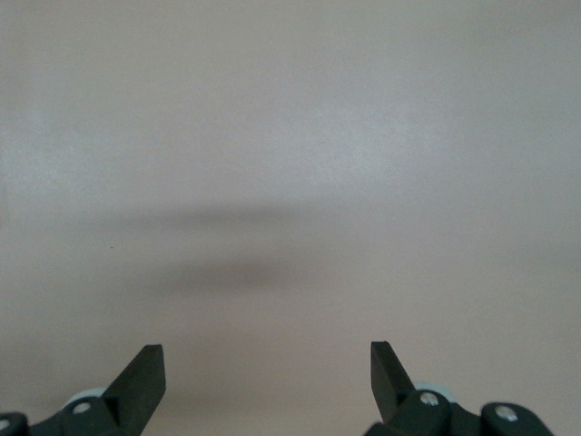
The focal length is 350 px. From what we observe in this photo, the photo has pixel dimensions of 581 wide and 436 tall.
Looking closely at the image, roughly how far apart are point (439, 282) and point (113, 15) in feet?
2.03

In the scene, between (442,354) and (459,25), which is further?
(442,354)

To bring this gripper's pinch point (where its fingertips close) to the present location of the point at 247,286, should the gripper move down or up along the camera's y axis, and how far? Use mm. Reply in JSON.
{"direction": "down", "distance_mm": 44}

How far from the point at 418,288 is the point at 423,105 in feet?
0.89

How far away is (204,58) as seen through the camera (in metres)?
0.50

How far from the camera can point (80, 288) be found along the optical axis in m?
0.55

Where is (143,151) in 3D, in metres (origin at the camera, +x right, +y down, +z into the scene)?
(-0.222, -0.102, 0.521)

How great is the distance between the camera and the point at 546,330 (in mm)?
539

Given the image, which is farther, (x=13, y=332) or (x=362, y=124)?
(x=13, y=332)

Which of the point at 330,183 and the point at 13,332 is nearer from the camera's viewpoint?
the point at 330,183

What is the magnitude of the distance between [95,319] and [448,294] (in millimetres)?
553

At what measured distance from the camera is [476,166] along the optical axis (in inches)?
20.22

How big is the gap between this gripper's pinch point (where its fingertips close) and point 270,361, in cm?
42.4

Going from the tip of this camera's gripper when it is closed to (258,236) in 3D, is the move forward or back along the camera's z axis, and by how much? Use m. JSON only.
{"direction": "forward", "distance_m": 0.369}

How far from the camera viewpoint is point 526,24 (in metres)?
0.49

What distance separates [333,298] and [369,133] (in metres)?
0.25

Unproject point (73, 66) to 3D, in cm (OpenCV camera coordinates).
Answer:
(-32.0, -22.4, 50.9)

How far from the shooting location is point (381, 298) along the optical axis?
1.768ft

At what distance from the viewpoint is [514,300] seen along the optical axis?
1.756 ft

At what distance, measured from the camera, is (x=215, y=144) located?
51.8 cm

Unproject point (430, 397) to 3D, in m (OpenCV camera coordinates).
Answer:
(0.041, 0.053, 0.103)

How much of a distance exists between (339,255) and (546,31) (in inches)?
16.94

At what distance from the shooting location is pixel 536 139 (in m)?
0.51

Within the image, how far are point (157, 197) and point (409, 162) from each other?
0.38 metres

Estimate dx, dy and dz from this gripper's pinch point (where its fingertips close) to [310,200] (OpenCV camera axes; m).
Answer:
(0.036, -0.088, 0.361)
